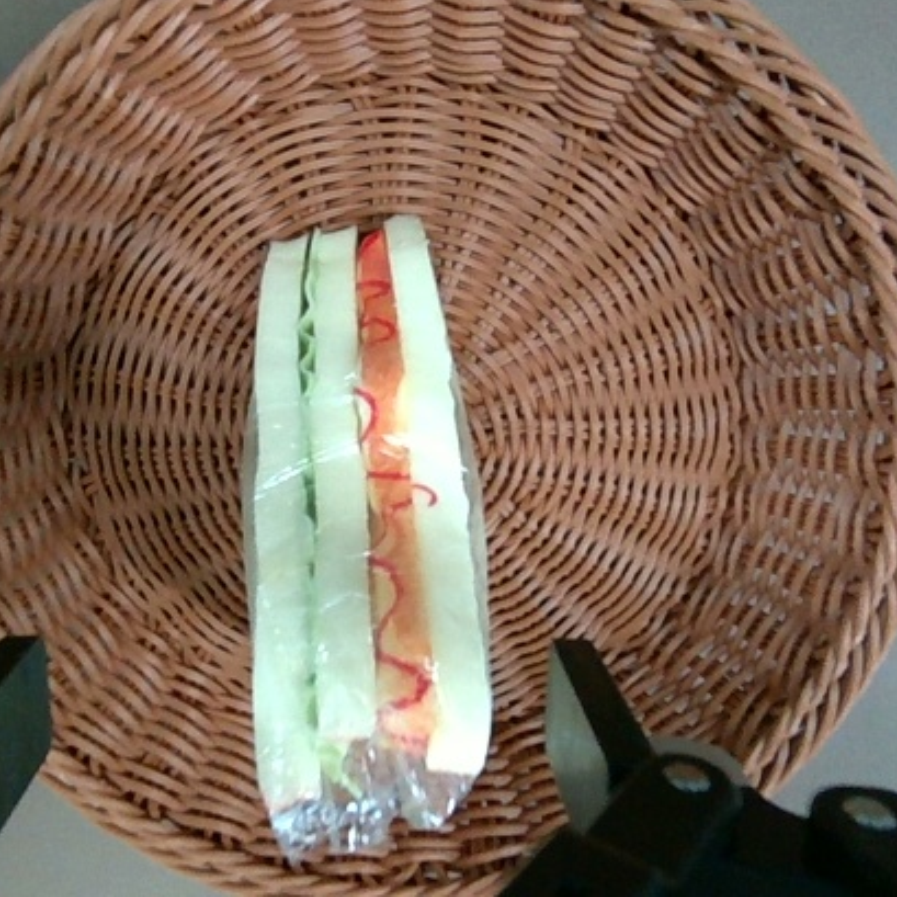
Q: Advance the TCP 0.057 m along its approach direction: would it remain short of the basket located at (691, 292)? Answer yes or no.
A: Yes.
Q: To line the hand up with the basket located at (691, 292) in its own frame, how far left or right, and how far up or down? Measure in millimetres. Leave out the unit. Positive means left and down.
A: -113, -63
